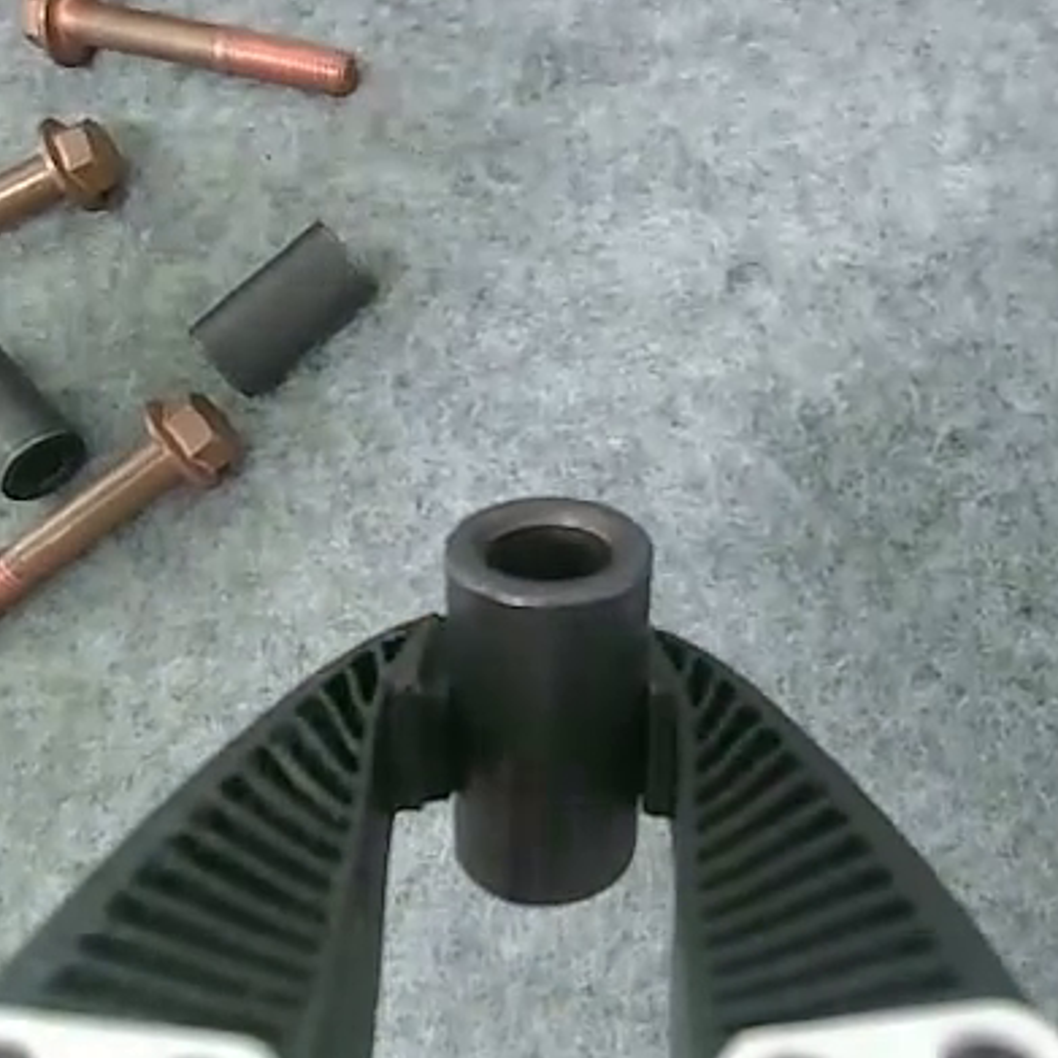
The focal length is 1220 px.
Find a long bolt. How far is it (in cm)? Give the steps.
Position in the image: (69, 23)
Edges: (23, 12), (330, 46)
Size in the image = sqrt((330 - 23)**2 + (46 - 12)**2) = 309 px
Actual size ~ 6.8 cm
Depth = focal length * actual size / size in the image = 1220 * 6.8 / 309 = 26.8 cm
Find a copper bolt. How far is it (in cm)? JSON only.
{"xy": [196, 445], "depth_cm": 23.1}
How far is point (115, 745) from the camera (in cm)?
23.2
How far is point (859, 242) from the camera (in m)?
0.239
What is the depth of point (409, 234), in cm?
25.5
